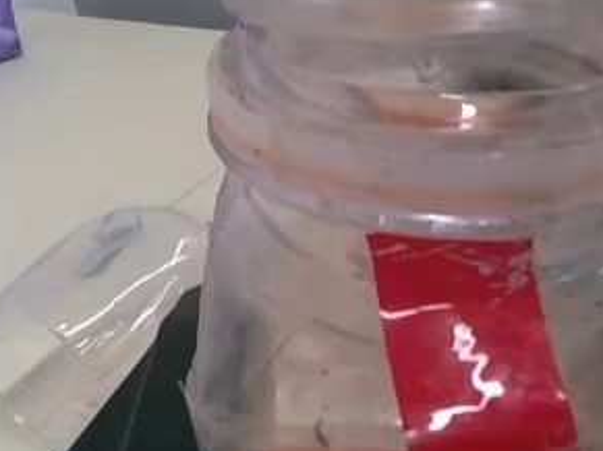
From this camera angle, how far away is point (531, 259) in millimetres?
63

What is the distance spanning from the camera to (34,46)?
0.74 metres

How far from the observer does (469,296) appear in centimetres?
6.2

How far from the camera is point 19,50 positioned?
0.71 meters

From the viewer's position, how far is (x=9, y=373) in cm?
30.8

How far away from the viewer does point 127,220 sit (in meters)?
0.33

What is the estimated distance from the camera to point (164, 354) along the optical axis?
0.07 m

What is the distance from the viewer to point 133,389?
0.236 feet

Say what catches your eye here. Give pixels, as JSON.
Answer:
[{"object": "bottle", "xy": [461, 400]}]
